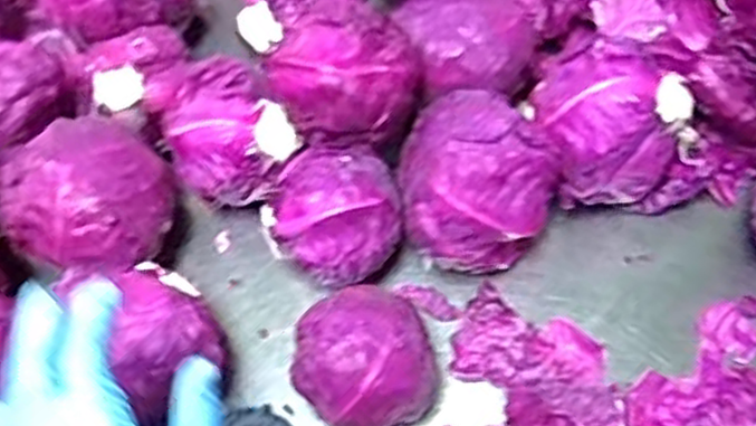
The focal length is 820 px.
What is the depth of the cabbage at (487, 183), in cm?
61.8
